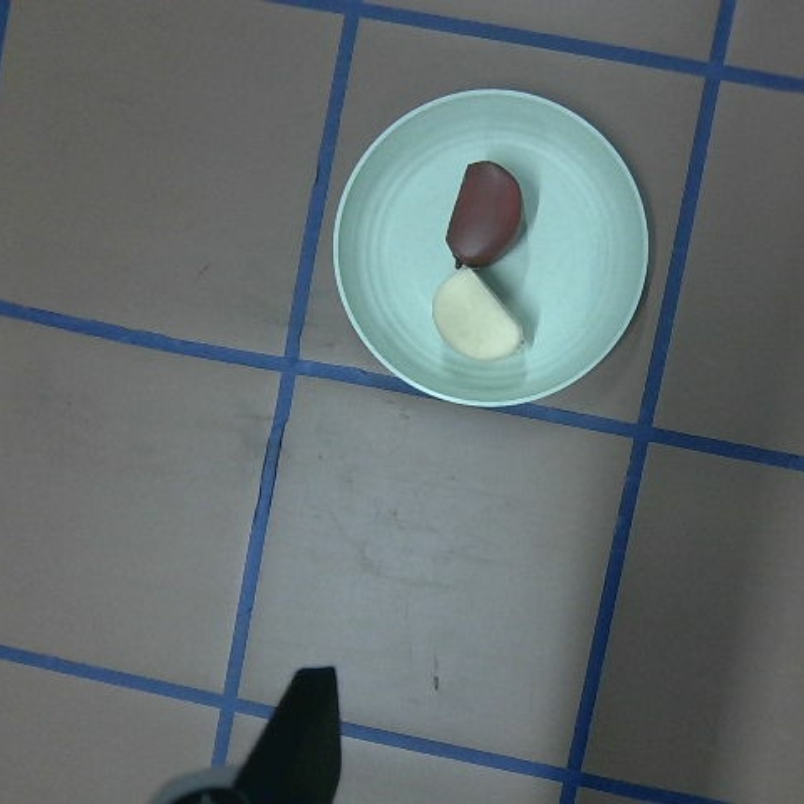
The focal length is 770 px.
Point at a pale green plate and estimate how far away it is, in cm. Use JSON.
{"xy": [570, 275], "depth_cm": 51.3}
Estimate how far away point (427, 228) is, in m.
0.517
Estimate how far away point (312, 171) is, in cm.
52.2
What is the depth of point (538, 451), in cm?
52.1
